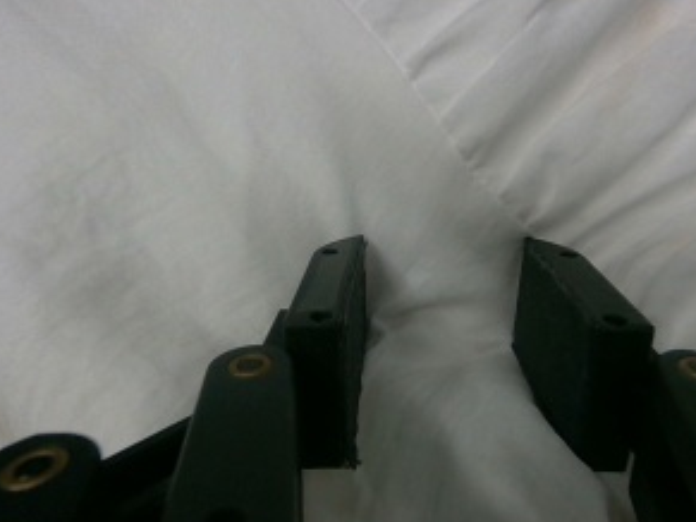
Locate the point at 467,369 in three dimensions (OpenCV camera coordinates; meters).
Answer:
(0.027, 0.025, 0.117)

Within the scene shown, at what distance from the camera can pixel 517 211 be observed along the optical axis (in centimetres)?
12.9

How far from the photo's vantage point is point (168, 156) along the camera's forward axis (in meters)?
0.17

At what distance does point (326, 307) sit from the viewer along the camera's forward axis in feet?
0.27

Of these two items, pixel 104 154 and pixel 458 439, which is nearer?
pixel 458 439

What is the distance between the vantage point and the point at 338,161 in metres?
0.15

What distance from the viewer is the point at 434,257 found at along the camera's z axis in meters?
0.14

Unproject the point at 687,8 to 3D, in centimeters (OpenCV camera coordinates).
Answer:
(8.8, -6.5, 12.6)

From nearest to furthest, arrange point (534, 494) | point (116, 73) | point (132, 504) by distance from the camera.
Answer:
point (132, 504) < point (534, 494) < point (116, 73)

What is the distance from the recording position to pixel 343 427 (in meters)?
0.08

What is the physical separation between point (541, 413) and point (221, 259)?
0.10m

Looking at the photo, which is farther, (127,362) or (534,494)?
(127,362)

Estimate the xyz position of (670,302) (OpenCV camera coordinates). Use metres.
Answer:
(0.070, 0.009, 0.106)

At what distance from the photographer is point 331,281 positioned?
0.09 m

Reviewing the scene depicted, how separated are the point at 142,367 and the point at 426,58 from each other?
0.12m

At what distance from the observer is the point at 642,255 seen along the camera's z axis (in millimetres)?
113

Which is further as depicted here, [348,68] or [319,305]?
[348,68]

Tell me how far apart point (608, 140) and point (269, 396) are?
0.333 ft

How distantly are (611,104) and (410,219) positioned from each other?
0.06 m

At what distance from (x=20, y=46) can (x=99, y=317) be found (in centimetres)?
11.5

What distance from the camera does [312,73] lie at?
16.6cm

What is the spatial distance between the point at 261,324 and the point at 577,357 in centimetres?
9.1

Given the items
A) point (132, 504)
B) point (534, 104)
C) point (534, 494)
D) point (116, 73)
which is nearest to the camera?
point (132, 504)
